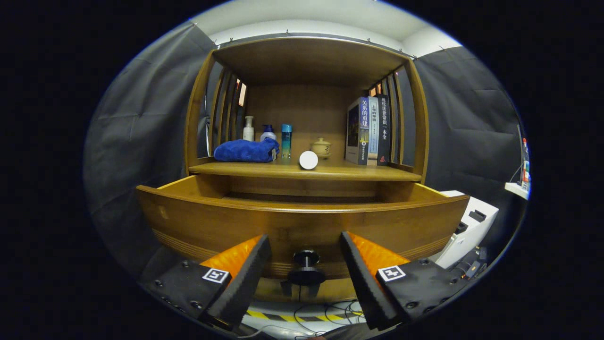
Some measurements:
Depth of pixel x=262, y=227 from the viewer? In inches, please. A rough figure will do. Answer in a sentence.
From the look of it, pixel x=262, y=227 is 6 inches from the camera.

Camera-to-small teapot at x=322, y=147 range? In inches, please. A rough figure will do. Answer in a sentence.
Measured from the camera, the small teapot at x=322, y=147 is 22 inches away.

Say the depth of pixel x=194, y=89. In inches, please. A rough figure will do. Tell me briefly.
The distance between the lens and pixel x=194, y=89 is 10 inches.

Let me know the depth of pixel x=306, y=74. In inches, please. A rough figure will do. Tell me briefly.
Pixel x=306, y=74 appears at a camera distance of 19 inches.

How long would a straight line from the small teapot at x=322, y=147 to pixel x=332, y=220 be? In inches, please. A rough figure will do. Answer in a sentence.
The distance of the small teapot at x=322, y=147 from pixel x=332, y=220 is about 17 inches.

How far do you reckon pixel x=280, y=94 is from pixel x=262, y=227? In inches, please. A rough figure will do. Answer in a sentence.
In the real scene, pixel x=280, y=94 and pixel x=262, y=227 are separated by 26 inches, point to point.

